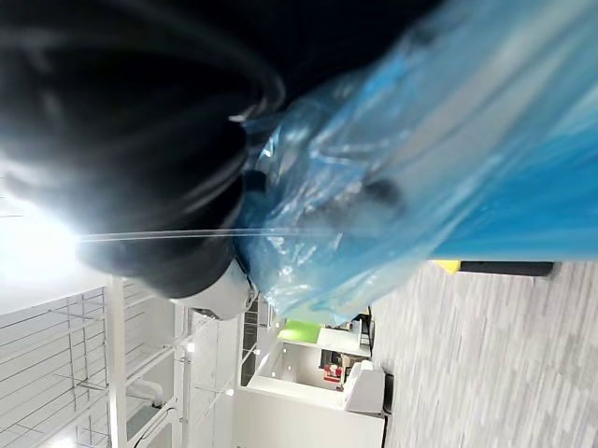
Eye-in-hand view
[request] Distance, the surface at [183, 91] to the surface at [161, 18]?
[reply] The distance from the surface at [183, 91] to the surface at [161, 18] is 2.7 centimeters.
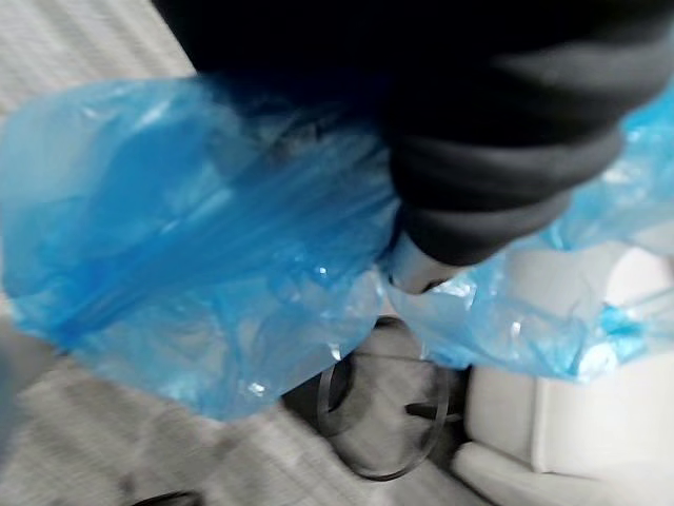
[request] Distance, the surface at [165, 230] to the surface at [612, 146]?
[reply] The distance from the surface at [165, 230] to the surface at [612, 146] is 10.2 centimeters.
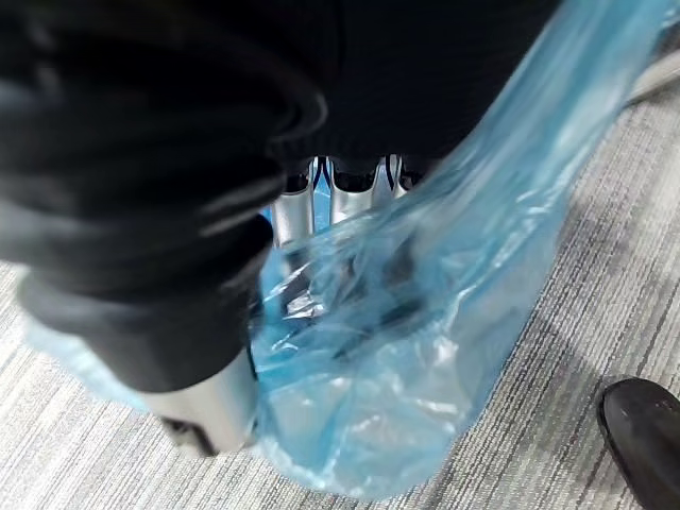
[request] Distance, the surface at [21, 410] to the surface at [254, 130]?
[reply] The distance from the surface at [21, 410] to the surface at [254, 130] is 73.0 centimeters.
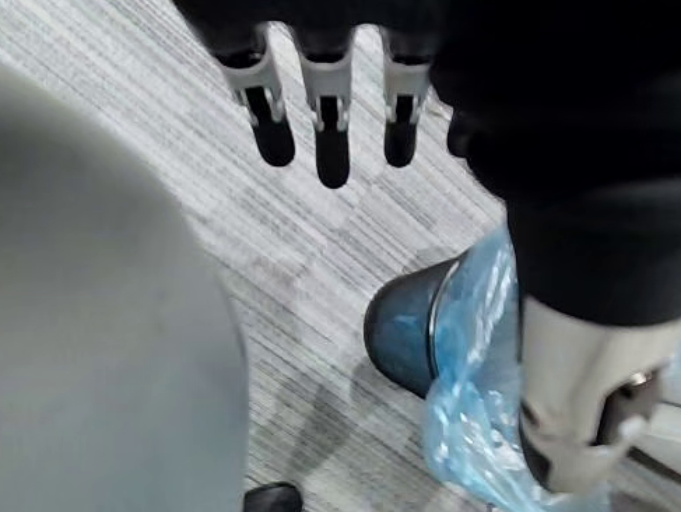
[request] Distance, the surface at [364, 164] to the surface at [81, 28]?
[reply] The distance from the surface at [364, 164] to the surface at [81, 28] is 39.1 centimeters.
